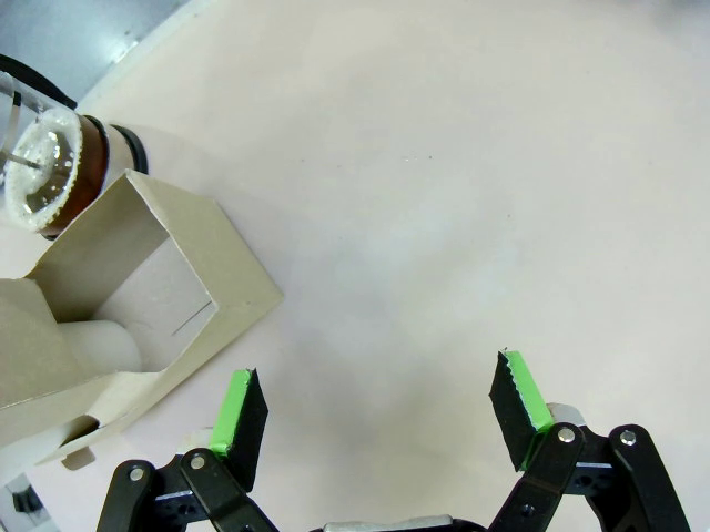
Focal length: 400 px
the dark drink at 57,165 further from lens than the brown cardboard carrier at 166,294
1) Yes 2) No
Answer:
2
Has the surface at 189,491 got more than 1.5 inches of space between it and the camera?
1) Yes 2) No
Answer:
1
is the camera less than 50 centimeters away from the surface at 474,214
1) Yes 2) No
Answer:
1
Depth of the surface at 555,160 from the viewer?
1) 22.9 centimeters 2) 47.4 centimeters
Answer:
1
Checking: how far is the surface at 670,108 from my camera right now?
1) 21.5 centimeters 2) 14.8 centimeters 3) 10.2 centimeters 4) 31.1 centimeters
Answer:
1
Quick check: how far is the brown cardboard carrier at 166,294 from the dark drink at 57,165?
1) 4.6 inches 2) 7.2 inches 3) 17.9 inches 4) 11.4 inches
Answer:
1
